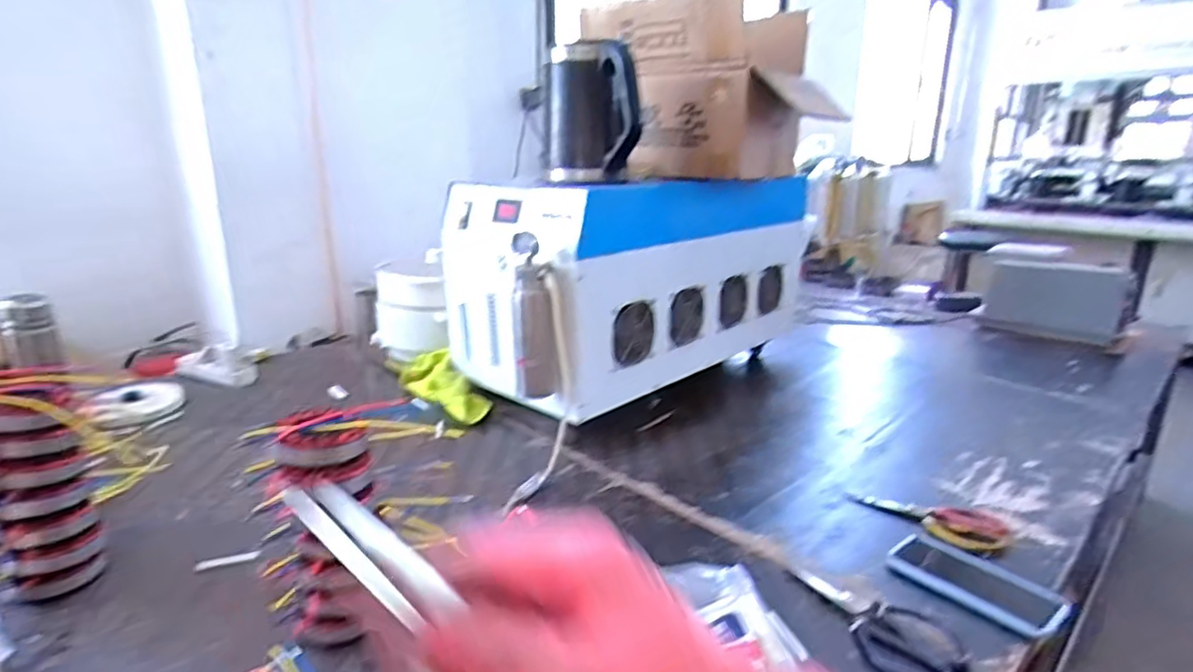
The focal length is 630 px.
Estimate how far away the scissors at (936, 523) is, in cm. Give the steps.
Opposite edges: (846, 493), (1007, 546)
Actual span across the line of sight ≈ 23.5 cm
Span in pixels = sqrt((1007 - 846)^2 + (546 - 493)^2) = 169 px
Depth = focal length * actual span / span in pixels = 630 * 23.5 / 169 = 87.6 cm
